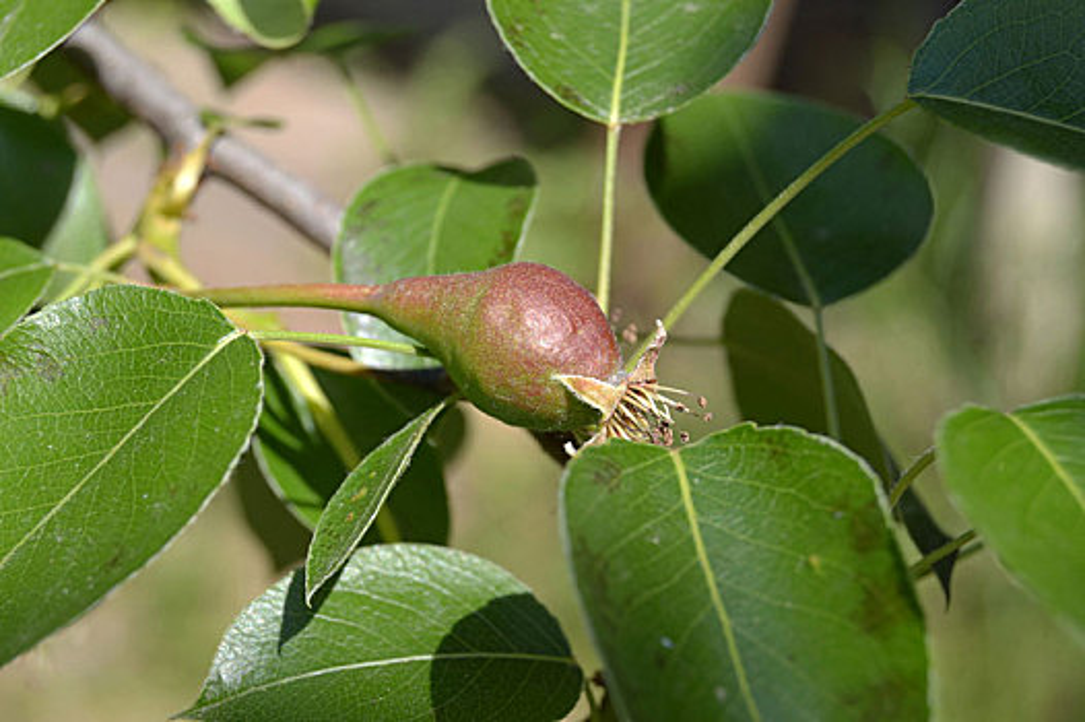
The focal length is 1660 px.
From the camera's point of view, how much farther is the tree branch seen at <192, 130> than the pear stem seen at <293, 296>?

5.6cm.

The green leaf seen at <803, 401> is how far from the camera?

21.3cm.

Distance of the unripe pear seen at <508, 345> from the lens?

15.7cm.

Give an estimate of the distance between the pear stem seen at <293, 296> and the unripe pear seen at <508, 345>.

2.8cm.

